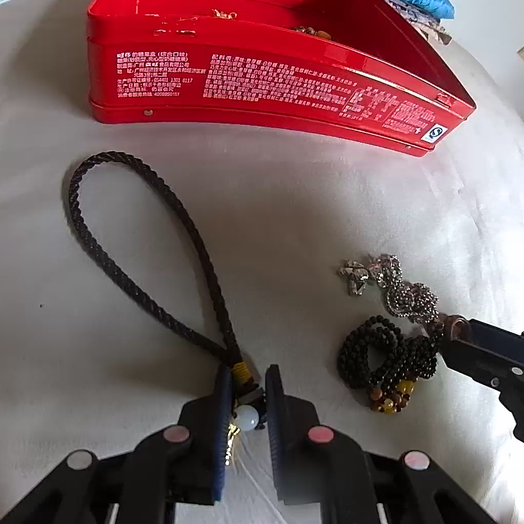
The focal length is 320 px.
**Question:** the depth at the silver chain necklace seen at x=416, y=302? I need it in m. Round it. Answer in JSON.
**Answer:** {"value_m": 0.16}

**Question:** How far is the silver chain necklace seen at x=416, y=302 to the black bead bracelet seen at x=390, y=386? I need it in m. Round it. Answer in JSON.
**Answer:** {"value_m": 0.05}

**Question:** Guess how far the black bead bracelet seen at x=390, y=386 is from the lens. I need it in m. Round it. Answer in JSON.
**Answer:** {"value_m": 0.14}

